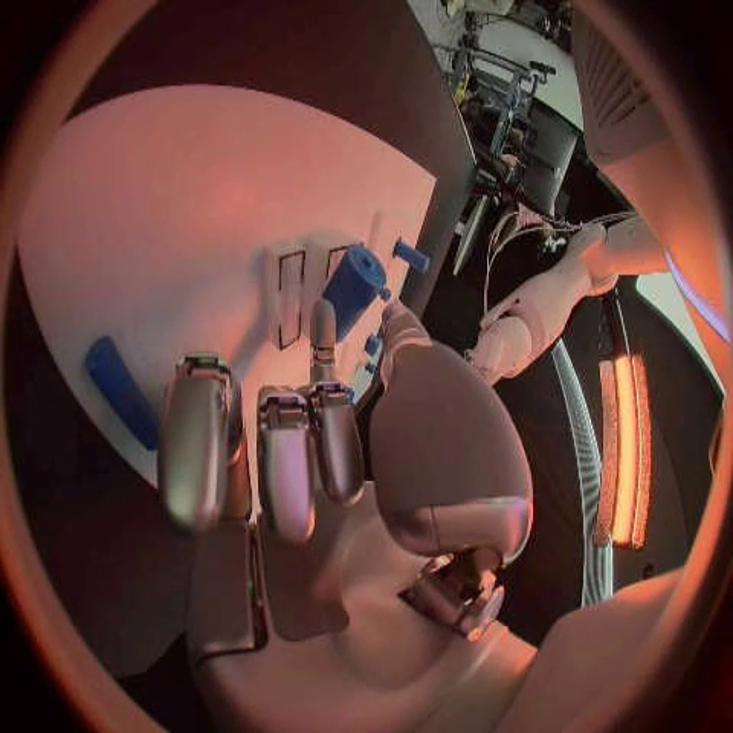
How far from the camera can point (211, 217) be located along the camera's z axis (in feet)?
0.220

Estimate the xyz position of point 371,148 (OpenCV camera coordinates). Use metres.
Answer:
(0.008, -0.133, 0.125)

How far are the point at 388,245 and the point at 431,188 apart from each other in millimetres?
129

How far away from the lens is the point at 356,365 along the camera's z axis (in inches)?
12.75

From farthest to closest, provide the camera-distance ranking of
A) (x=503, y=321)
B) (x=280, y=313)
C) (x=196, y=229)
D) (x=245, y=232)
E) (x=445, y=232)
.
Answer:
1. (x=445, y=232)
2. (x=503, y=321)
3. (x=280, y=313)
4. (x=245, y=232)
5. (x=196, y=229)

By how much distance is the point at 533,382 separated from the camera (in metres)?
1.668

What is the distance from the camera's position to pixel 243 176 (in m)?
0.069

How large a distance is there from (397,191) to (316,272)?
0.132 meters

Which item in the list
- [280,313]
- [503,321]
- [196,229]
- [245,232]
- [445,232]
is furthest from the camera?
[445,232]

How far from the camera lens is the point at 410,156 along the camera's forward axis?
0.170m

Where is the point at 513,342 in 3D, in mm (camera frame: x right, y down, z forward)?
(254, -29, 288)

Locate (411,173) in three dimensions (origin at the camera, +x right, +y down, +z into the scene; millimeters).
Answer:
(56, -171, 188)

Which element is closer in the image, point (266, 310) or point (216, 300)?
point (216, 300)

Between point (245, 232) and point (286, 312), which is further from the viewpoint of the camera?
point (286, 312)

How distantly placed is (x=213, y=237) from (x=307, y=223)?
2.40 inches

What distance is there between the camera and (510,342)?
28.9 cm

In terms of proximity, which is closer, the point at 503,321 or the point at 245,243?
the point at 245,243

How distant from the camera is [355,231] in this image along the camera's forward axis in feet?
0.526

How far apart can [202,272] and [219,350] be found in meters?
0.039

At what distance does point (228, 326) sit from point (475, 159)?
0.671 meters

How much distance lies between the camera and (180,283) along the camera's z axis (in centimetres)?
6.8

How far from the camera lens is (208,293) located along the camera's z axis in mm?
83

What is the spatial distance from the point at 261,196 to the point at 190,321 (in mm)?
61
